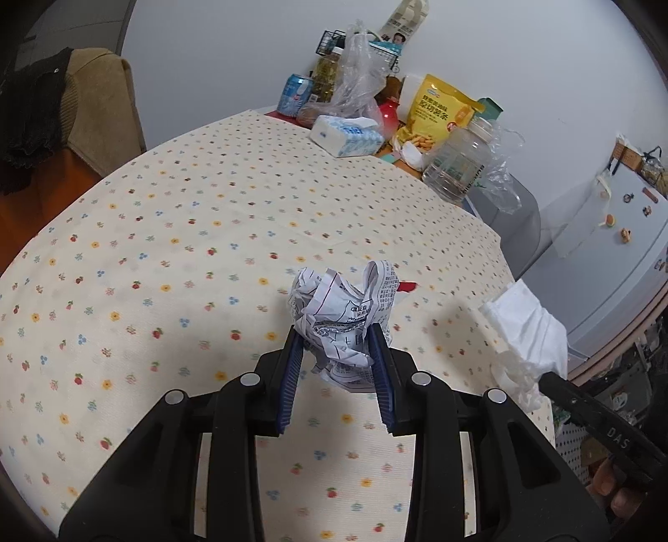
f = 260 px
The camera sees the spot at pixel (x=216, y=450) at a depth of 4.5 centimetres.
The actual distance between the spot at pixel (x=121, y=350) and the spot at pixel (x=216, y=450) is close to 13.3 centimetres.
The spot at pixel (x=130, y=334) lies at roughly 12.8 centimetres from the camera.
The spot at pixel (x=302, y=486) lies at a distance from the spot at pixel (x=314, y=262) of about 19.3 centimetres.
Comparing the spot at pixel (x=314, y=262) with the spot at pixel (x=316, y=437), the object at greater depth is the spot at pixel (x=314, y=262).
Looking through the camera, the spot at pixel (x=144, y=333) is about 13.4 centimetres away.
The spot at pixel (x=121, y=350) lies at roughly 11.8 centimetres from the camera.
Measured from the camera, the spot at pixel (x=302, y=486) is 11.2 centimetres away.
